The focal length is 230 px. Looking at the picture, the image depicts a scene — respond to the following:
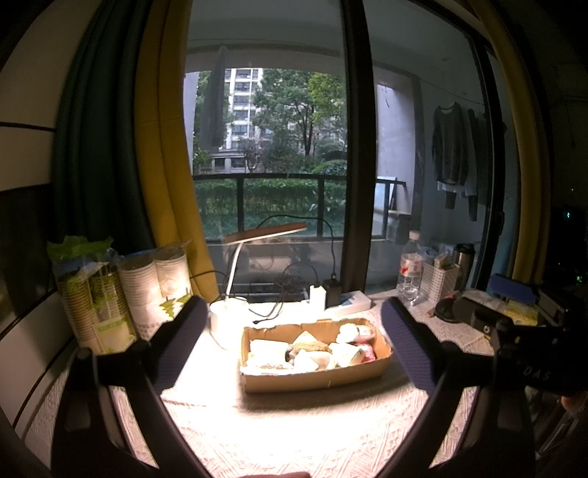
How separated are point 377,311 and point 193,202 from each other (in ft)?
1.867

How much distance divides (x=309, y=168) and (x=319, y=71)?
0.346 meters

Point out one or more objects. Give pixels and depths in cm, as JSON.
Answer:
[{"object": "shallow cardboard box", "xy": [316, 377], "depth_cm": 31.1}]

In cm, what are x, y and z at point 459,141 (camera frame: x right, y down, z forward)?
(125.0, -71.7, 122.5)

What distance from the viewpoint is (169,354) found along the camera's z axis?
70 millimetres

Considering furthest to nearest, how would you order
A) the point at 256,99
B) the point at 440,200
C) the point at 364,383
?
the point at 440,200 > the point at 256,99 > the point at 364,383

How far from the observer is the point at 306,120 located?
63.0 centimetres

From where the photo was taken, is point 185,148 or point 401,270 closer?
point 185,148

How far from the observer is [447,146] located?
1364 mm

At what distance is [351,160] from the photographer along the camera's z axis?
657mm

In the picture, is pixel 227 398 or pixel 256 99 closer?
pixel 227 398

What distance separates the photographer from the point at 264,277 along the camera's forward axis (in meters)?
0.694

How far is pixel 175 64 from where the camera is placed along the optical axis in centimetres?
34.8

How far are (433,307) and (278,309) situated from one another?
0.458 m

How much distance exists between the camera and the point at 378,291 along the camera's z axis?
0.780 meters

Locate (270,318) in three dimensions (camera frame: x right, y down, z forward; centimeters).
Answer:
(-5.6, 21.2, 55.9)

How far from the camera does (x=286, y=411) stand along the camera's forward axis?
11.21 inches
